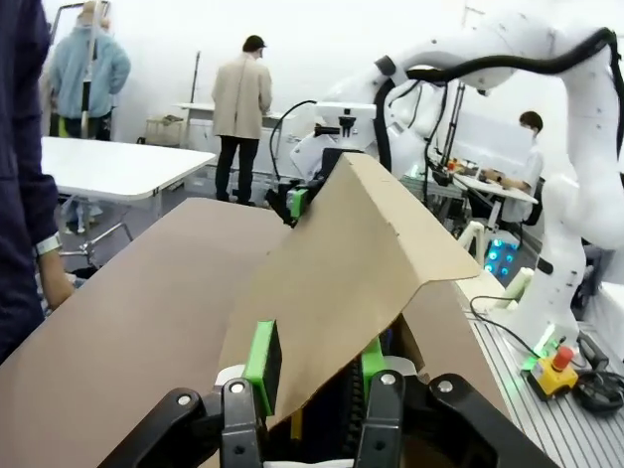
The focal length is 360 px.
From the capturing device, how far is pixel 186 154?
123.6cm

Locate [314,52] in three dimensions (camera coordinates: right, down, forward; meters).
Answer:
(0.025, -1.996, 3.619)

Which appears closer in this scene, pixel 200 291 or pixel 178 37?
pixel 200 291

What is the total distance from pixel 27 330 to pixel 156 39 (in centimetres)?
421.8

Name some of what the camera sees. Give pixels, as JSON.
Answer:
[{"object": "lid", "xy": [365, 252]}]

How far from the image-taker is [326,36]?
11.595 feet

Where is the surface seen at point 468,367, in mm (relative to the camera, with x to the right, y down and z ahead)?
(214, 181, 438)

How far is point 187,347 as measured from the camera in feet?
1.287

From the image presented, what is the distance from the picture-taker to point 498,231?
2.503 m

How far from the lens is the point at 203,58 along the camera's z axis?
11.937 ft

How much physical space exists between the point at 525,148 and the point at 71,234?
127.78 inches

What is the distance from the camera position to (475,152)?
231.4 centimetres

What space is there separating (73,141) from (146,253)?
1033mm

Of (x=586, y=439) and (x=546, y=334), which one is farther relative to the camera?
(x=546, y=334)

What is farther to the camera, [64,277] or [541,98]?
[541,98]

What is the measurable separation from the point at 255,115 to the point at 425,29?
7.423ft

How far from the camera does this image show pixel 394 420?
0.088m

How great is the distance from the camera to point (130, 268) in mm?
515
